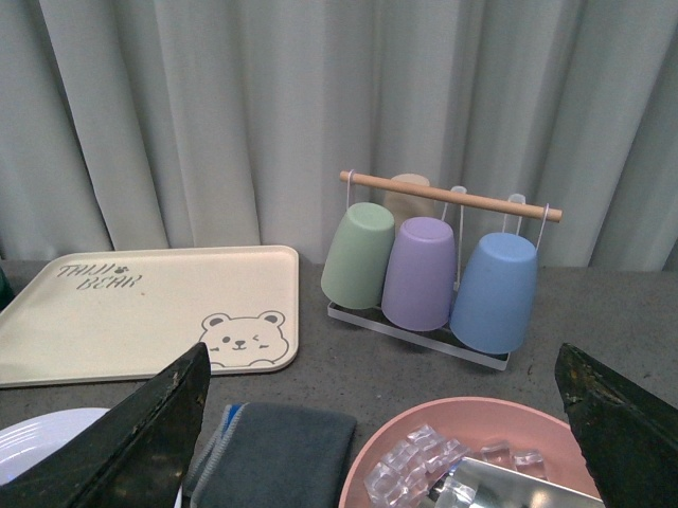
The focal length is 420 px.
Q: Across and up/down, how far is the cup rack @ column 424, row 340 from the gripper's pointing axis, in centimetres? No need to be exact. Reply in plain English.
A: It's 9 centimetres right and 27 centimetres down in the gripper's frame.
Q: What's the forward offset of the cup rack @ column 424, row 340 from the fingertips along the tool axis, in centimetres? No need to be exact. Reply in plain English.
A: About 32 centimetres along the axis.
